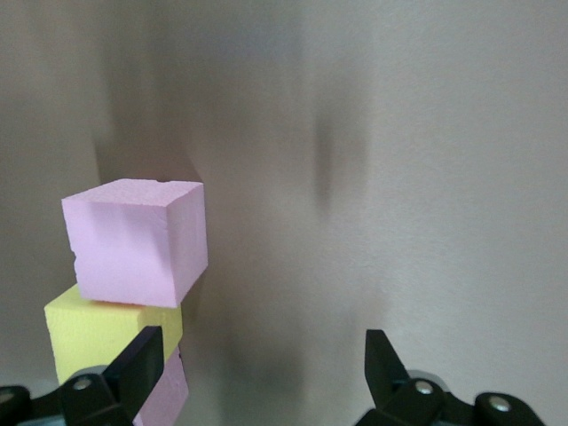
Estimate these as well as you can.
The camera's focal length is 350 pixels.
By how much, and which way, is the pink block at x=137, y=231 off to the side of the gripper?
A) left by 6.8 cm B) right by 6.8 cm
A) left by 6.8 cm
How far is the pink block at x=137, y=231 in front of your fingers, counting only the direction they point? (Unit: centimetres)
2.0 cm
